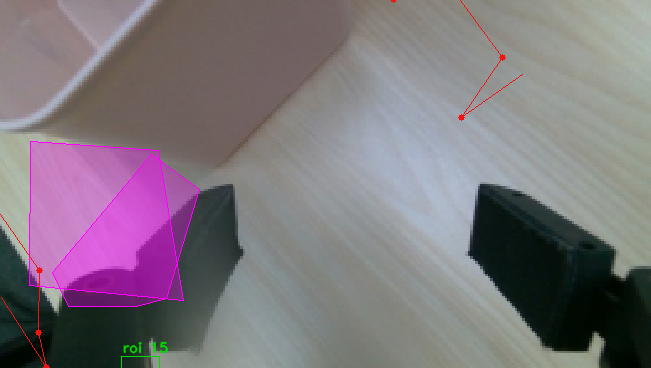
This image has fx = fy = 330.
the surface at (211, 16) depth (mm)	118
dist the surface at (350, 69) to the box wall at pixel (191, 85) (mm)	113
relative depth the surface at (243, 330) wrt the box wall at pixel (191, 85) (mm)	74
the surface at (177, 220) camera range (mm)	79
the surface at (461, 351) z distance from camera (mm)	192
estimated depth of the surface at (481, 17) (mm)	208
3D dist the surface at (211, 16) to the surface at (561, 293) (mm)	131
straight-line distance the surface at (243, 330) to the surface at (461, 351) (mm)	134
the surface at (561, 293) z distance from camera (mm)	67
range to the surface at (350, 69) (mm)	219
